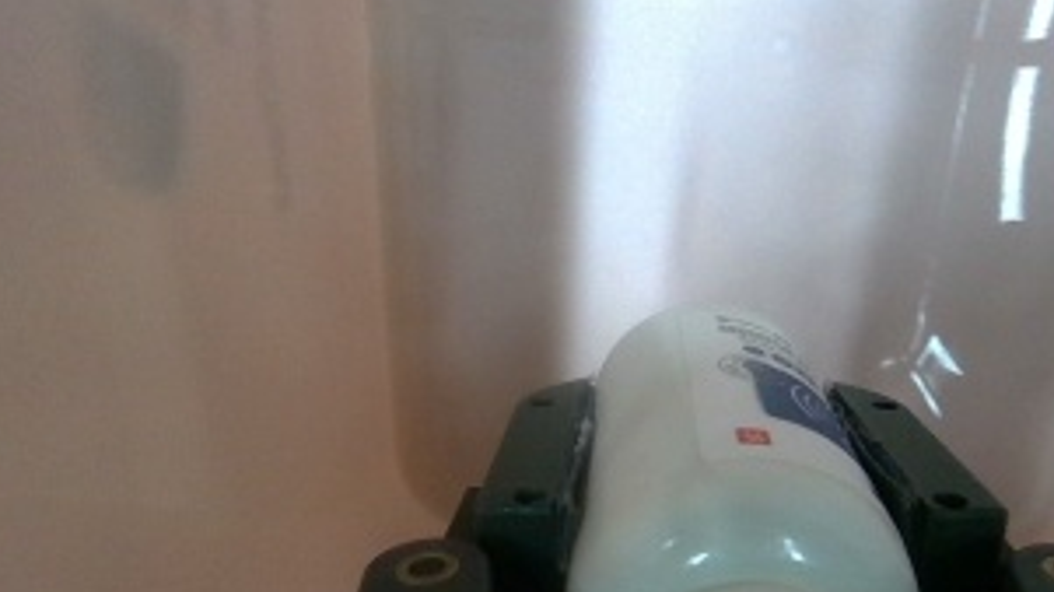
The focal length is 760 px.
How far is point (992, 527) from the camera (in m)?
0.074
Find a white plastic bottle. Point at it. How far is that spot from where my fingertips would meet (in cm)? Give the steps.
Where the fingertips would meet: at (689, 457), depth: about 11.2 cm
White plastic bottle: at (740, 579), depth: about 6.6 cm
Ahead = object depth - fingertip depth = 6.6 - 11.2 = -4.6 cm
Right of the fingertips: about 0.1 cm
Down from the fingertips: about 0.8 cm
Total distance = sqrt(ahead^2 + right^2 + down^2) = sqrt((-4.6)^2 + 0.1^2 + 0.8^2) = 4.7 cm
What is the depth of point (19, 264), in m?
0.150
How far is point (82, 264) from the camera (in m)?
0.150
